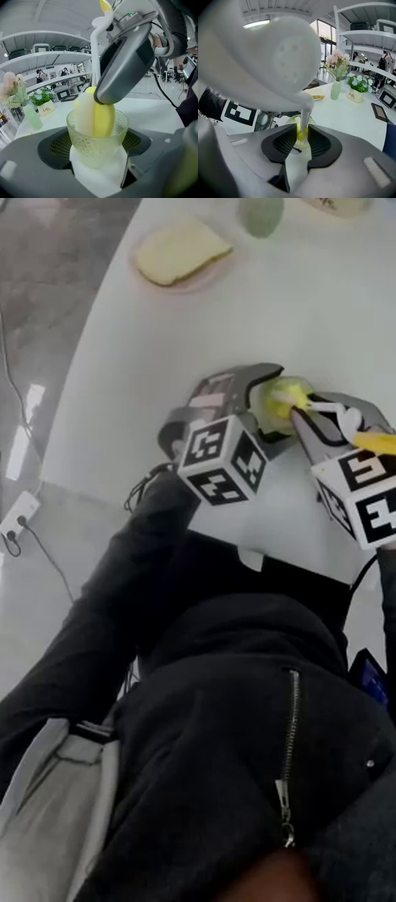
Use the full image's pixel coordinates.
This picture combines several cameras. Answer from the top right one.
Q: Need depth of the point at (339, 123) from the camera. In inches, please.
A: 8.3 in
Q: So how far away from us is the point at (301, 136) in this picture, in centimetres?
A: 10.4 cm
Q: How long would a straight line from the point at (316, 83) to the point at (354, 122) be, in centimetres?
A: 207.1 cm
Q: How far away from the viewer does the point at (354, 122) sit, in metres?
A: 0.188 m
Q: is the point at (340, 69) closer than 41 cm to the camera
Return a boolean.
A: True
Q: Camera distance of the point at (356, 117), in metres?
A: 0.202 m
